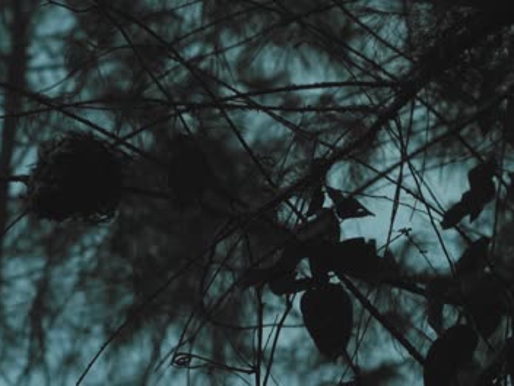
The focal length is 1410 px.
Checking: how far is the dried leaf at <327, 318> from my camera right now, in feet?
I'd estimate 4.1 feet.
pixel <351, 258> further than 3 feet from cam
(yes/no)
Yes.
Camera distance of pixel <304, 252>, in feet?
Pixel <304, 252> sits about 4.2 feet away.
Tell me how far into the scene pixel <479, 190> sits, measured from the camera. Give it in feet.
Somewhere near 4.7 feet.
